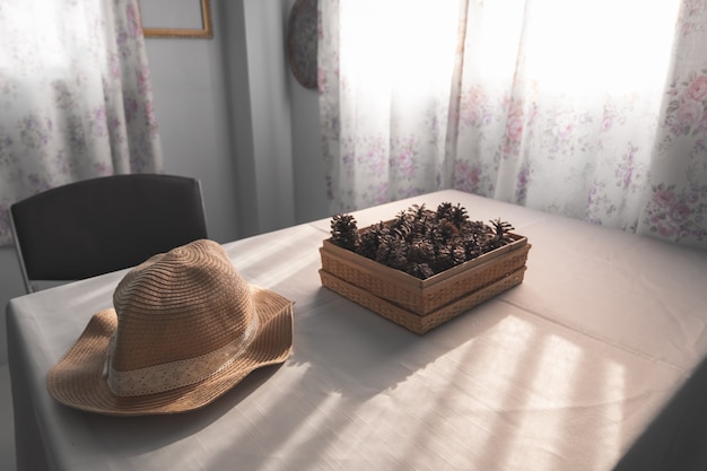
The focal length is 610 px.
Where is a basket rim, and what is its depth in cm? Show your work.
Location: (412, 279)
Edge pixels: (322, 254), (527, 243)
Span in pixels = sqrt((527 - 322)**2 + (254 - 243)**2) = 205 px
Real span ~ 34.4 cm
Distance = focal length * real span / span in pixels = 610 * 34.4 / 205 = 102.4 cm
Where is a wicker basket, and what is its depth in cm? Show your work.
Location: (419, 293)
Edge pixels: (324, 286), (521, 279)
Span in pixels = sqrt((521 - 324)**2 + (286 - 279)**2) = 197 px
Real span ~ 32.7 cm
Distance = focal length * real span / span in pixels = 610 * 32.7 / 197 = 101.3 cm
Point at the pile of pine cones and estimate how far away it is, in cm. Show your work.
Location: (421, 238)
Edge pixels: (331, 241), (512, 238)
Span in pixels = sqrt((512 - 331)**2 + (241 - 238)**2) = 181 px
Real span ~ 31.7 cm
Distance = focal length * real span / span in pixels = 610 * 31.7 / 181 = 106.8 cm
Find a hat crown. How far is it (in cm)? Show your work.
Location: (180, 307)
Edge pixels: (108, 354), (239, 275)
Span in pixels = sqrt((239 - 108)**2 + (354 - 275)**2) = 153 px
Real span ~ 20.7 cm
Distance = focal length * real span / span in pixels = 610 * 20.7 / 153 = 82.5 cm
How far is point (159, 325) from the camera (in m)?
0.797
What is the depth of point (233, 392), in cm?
82.9
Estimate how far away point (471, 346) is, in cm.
92.5
